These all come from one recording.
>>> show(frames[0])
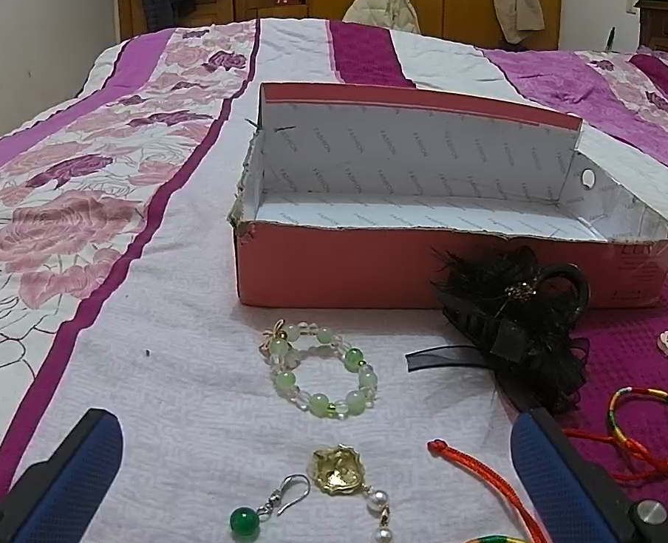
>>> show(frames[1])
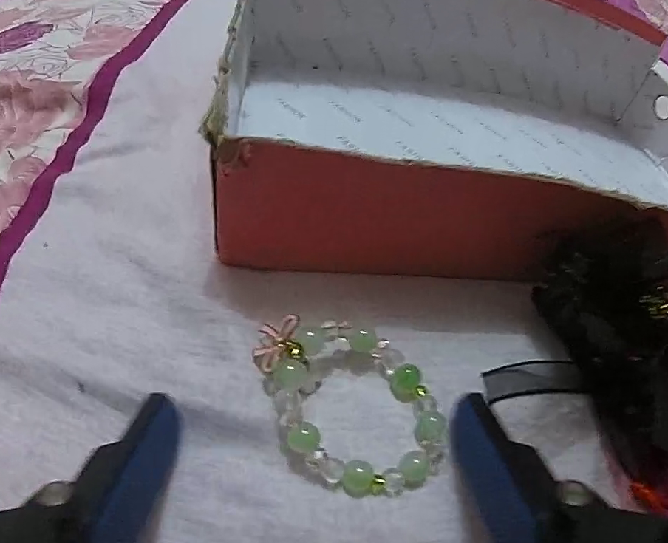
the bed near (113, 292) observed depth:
0.128 m
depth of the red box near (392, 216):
0.123 m
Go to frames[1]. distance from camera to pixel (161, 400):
0.099 m
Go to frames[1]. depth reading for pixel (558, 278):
0.127 m
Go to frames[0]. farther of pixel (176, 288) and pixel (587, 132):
Pixel (587, 132)
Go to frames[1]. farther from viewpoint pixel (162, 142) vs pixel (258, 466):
Pixel (162, 142)
